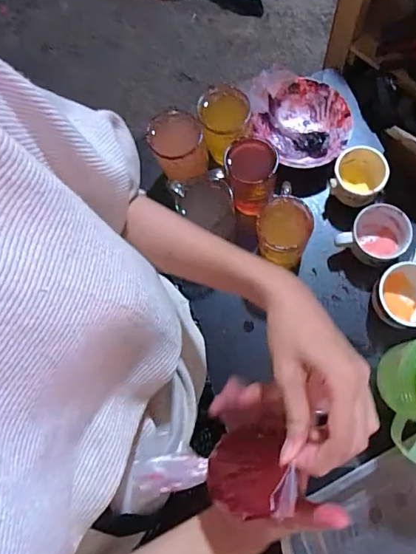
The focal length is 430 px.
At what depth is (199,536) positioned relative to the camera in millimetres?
398

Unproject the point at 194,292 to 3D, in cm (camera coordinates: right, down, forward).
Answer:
(-1.0, 1.3, 67.2)

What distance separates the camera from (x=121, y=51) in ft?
5.961

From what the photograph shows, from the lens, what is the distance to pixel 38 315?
0.261 metres

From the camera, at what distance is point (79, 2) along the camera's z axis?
176.9 centimetres

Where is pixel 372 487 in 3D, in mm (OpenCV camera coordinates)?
(227, 272, 588)

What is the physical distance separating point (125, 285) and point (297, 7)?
1659 millimetres

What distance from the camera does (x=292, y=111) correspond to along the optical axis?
0.672m

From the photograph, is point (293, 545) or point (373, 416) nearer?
point (373, 416)

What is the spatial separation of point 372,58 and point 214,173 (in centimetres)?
42.8

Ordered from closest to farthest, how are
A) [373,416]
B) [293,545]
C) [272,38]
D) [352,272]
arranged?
1. [373,416]
2. [293,545]
3. [352,272]
4. [272,38]

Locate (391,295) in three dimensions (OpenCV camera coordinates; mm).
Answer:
(278, 20, 610)

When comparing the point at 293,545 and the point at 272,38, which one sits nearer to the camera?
the point at 293,545

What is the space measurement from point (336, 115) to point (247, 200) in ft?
0.708

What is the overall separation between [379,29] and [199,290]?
578 millimetres

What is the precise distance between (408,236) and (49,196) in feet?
1.577

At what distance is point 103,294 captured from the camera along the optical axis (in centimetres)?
29.9

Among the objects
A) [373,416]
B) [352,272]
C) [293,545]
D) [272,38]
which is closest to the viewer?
[373,416]

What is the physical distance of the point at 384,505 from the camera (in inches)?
23.28

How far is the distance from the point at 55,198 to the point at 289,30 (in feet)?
5.290

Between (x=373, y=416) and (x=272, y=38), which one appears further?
(x=272, y=38)

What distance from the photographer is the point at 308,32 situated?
1491 mm

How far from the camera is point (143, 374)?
0.370 metres
